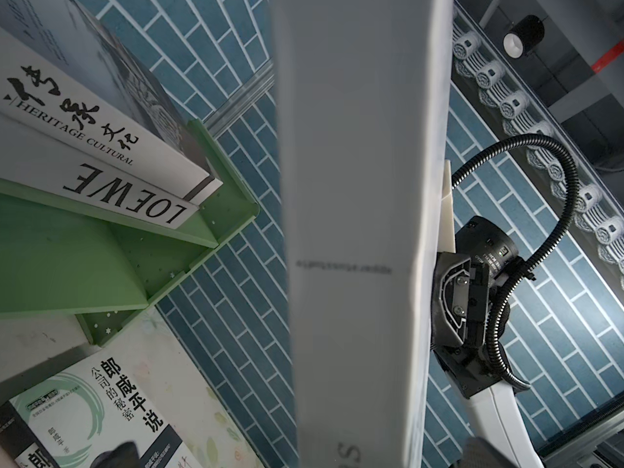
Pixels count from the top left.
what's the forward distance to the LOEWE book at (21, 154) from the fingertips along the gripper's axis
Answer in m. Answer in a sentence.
Moving straight along its axis, the tool tip reaches the level of the LOEWE book at (21, 154) after 0.16 meters.

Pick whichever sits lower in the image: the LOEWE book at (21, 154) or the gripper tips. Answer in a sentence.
The gripper tips are lower in the image.

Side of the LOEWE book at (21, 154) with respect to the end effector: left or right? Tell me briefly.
The LOEWE book at (21, 154) lies to the gripper's left.

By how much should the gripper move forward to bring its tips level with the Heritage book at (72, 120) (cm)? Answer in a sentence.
Looking down the gripper's axis, the fingertips are behind the Heritage book at (72, 120) by 18 centimeters.

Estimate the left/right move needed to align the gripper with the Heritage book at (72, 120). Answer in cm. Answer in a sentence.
With respect to the gripper tips, the lateral displacement of the Heritage book at (72, 120) is 15 centimeters left.

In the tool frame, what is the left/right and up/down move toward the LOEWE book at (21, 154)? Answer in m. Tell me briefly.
It's 0.18 meters left and 0.05 meters up.

